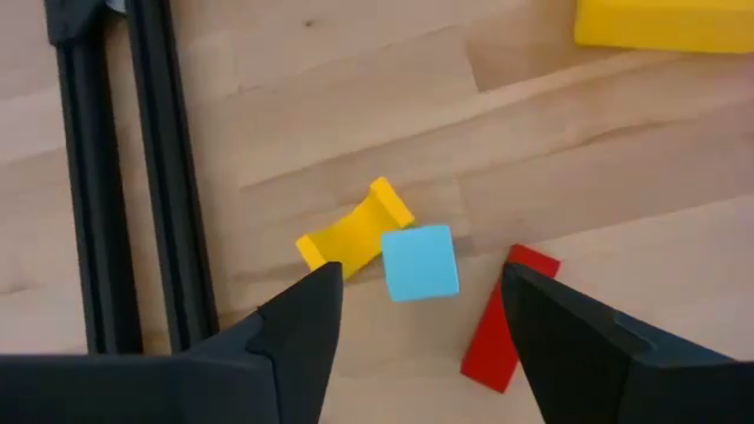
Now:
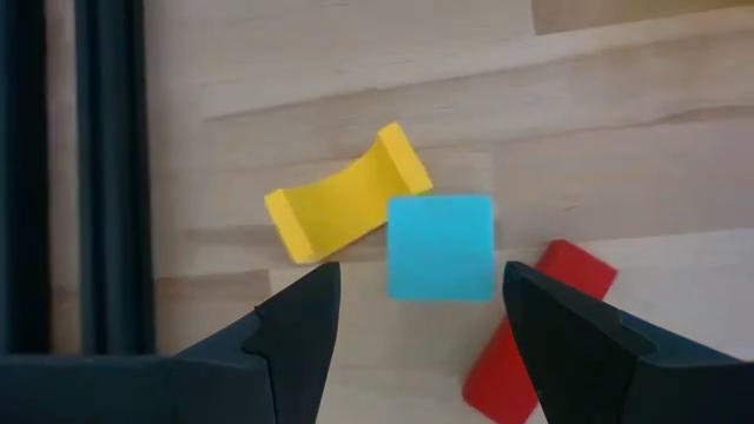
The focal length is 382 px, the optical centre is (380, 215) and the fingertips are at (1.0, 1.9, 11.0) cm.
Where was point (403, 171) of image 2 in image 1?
[391, 210]
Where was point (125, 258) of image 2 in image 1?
[196, 300]
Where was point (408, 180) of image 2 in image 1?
[396, 216]
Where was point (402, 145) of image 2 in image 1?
[389, 192]
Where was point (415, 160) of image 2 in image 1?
[399, 202]
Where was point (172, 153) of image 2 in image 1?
[220, 217]
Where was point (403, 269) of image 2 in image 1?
[398, 280]
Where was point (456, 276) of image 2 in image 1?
[430, 280]
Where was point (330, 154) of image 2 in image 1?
[337, 203]
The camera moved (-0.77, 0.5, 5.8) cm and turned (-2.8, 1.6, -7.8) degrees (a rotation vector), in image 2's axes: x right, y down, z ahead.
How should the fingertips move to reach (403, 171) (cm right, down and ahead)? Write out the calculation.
In image 1: (391, 210)
Lens distortion: small
With the camera's turn undone = (391, 210) rotated by (2.8, -1.6, 7.8) degrees = (382, 192)
Parallax in x = 382 - 403 = -21 px
Pixels from centre = 382 - 380 = 2 px
Depth = (focal length * move right - pixels from centre * move ahead) / parallax = (382 * (-0.77) - 2 * 5.8) / (-21) = (-294.14 - 11.6) / (-21) = -305.74 / (-21) = 14.6 cm
Right of the camera = (x - centre x) * depth / focal length = (403 - 380) * 14.6 / 382 = 0.9 cm
Down from the camera = (y - centre y) * depth / focal length = (171 - 215) * 14.6 / 382 = -1.7 cm
Offset = (right, down, depth) - fingertips = (0.9, -1.7, 14.6) - (1.0, 1.9, 11.0) = (-0.1, -3.6, 3.6) cm
Between the fingers? no
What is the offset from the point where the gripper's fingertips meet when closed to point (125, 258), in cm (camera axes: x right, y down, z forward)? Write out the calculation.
In image 1: (196, 300)
Lens distortion: small
With the camera's turn undone = (196, 300) rotated by (2.8, -1.6, 7.8) degrees = (176, 255)
Parallax in x = 176 - 125 = 51 px
Pixels from centre = 176 - 380 = -204 px
Depth = (focal length * move right - pixels from centre * move ahead) / parallax = (382 * (-0.77) - (-204) * 5.8) / 51 = (-294.14 - (-1183.2)) / 51 = 889.06 / 51 = 17.4 cm
Right of the camera: about -11.8 cm
Down from the camera: about 2.0 cm
Offset = (right, down, depth) - fingertips = (-11.8, 2.0, 17.4) - (1.0, 1.9, 11.0) = (-12.8, 0.1, 6.4) cm
Between the fingers? no
